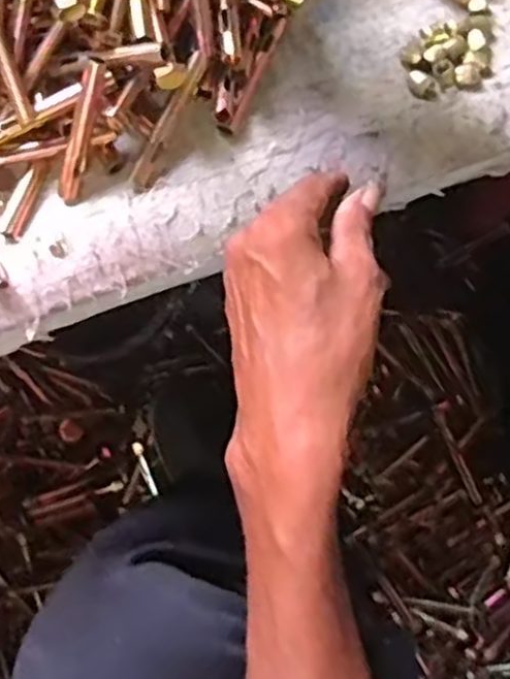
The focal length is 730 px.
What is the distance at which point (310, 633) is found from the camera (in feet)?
1.043

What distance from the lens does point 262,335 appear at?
32.8 cm

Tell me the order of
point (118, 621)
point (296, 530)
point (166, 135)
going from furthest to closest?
point (166, 135) → point (118, 621) → point (296, 530)

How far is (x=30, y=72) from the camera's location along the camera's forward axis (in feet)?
1.256

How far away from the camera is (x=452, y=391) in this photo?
2.702ft

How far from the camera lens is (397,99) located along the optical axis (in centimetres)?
42.7

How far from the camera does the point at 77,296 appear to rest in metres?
0.407

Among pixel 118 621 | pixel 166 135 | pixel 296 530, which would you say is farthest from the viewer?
pixel 166 135

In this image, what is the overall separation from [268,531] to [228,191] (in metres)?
0.184

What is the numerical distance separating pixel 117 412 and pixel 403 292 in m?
0.367

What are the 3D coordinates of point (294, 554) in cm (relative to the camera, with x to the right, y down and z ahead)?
(1.4, 8.2, 31.5)

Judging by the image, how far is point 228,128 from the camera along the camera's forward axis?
41.7 cm

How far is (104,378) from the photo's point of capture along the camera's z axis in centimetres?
82.4

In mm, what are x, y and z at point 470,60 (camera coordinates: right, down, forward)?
(127, -165, 421)

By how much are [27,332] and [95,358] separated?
0.415 m

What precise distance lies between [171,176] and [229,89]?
0.062 m

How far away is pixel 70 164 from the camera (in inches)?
15.58

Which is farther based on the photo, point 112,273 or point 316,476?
point 112,273

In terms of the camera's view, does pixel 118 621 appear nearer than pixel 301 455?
No

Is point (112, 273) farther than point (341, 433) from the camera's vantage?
Yes

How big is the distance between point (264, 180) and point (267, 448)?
0.534ft

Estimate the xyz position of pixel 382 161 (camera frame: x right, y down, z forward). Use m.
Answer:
(0.072, -0.102, 0.413)

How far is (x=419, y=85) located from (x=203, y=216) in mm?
150
